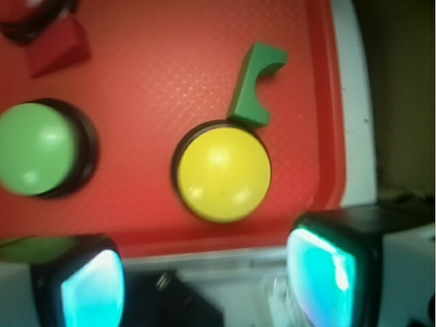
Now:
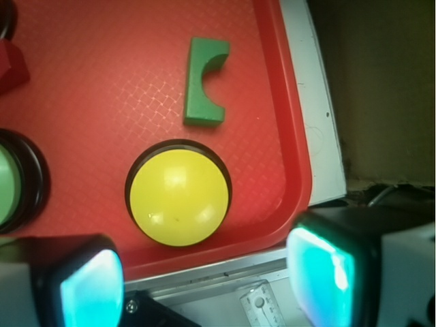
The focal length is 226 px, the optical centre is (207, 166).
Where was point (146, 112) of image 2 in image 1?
[196, 100]
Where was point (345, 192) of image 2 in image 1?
[374, 198]
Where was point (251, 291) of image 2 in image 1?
[275, 280]
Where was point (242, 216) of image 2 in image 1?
[274, 209]
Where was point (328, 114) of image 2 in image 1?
[366, 121]
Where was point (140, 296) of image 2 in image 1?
[170, 274]
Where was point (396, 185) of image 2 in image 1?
[423, 197]
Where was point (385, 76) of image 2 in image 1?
[425, 91]
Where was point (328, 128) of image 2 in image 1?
[364, 134]
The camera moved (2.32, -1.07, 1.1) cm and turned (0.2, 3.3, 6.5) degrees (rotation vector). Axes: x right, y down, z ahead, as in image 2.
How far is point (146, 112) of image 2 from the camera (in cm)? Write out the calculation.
Match in image 1: (196, 100)
Lens distortion: small
Without the rotation = (196, 100) rotated by (-0.2, -3.3, -6.5) degrees = (176, 103)
Parallax in x = 176 - 146 = 30 px
Pixels from centre = 176 - 207 = -31 px
Depth = (focal length * move right - pixels from centre * move ahead) / parallax = (226 * 2.32 - (-31) * 1.1) / 30 = (524.32 - (-34.1)) / 30 = 558.42 / 30 = 18.6 cm
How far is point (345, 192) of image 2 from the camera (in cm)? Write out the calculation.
Match in image 1: (374, 198)
Lens distortion: too large to triangulate
Estimated depth: about 21.8 cm
